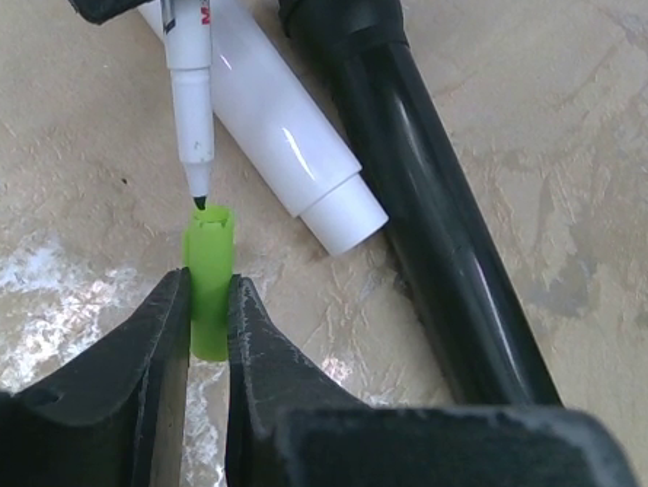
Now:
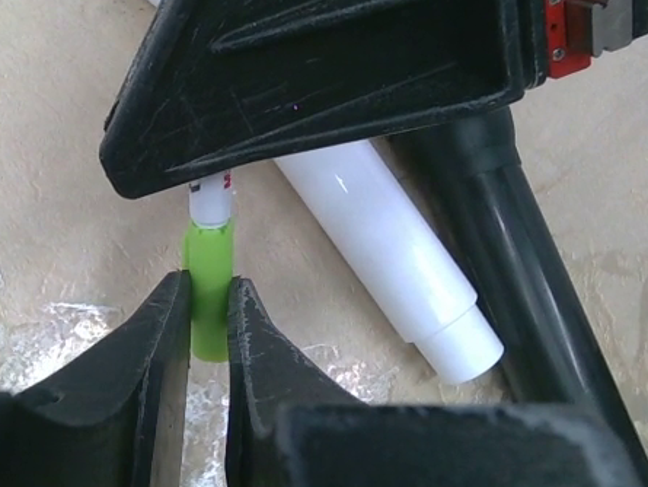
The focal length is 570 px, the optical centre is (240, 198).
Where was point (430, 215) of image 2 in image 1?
[327, 106]
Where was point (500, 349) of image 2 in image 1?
[383, 217]
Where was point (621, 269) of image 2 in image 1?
[522, 165]
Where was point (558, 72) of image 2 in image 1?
moved
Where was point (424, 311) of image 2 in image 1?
[307, 180]
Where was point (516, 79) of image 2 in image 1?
moved
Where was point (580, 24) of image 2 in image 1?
moved
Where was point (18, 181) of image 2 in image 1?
out of view
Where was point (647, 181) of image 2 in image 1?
[551, 88]
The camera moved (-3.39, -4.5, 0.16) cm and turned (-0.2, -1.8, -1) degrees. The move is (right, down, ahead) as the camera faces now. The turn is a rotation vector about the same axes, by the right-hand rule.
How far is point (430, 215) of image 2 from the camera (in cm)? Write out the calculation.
In image 1: (327, 106)
Lens distortion: small
Corrected for the turn = (327, 106) rotated by (0.2, 1.8, 1) degrees = (347, 105)
Shift in y = 105 - 215 = -110 px
Pixels from centre = 105 - 198 = -93 px
Depth = (focal length * move down - pixels from centre * move ahead) / shift = (570 * (-4.5) - (-93) * 0.16) / (-110) = (-2565 - (-14.88)) / (-110) = -2550.12 / (-110) = 23.2 cm
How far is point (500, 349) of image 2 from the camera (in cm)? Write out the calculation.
In image 1: (383, 217)
Lens distortion: small
Corrected for the turn = (383, 217) rotated by (0.2, 1.8, 1) degrees = (402, 218)
Shift in y = 218 - 349 = -131 px
Pixels from centre = 218 - 198 = 20 px
Depth = (focal length * move down - pixels from centre * move ahead) / shift = (570 * (-4.5) - 20 * 0.16) / (-131) = (-2565 - 3.2) / (-131) = -2568.2 / (-131) = 19.6 cm
